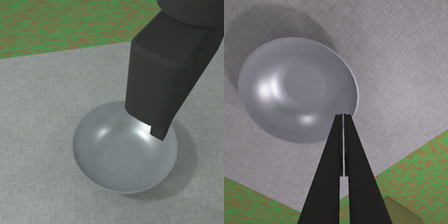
what depth is the bowl at (297,89) at
In cm, please.
about 35.4 centimetres

What depth would a depth sensor at the camera report for point (408,18) (cm)?
about 29.3 centimetres

From this vantage point, how far off is point (443,82) (cm)?
about 34.9 centimetres

Depth-wise, which is further back, point (242,92) or point (277,39)?
point (242,92)

Point (243,189) nearer to the lens than point (314,103)? Write 1 for yes and 0 for no.
0

I want to know how far point (242,177) is from the camera. In cm, please.
about 48.7 centimetres

